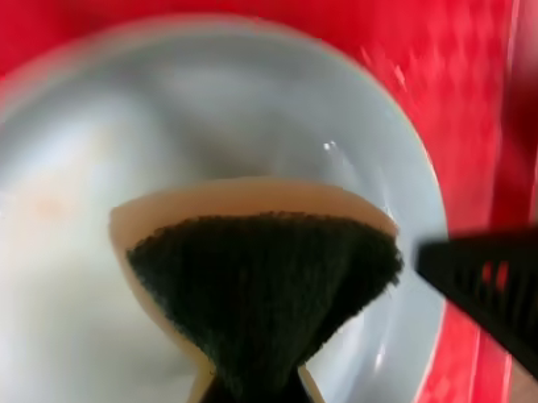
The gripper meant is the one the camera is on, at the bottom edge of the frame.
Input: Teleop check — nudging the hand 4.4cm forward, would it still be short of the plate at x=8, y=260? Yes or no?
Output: No.
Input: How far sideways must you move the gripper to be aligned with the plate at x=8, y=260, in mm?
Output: 62mm to the left.
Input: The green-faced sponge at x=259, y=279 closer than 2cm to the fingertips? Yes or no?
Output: No.
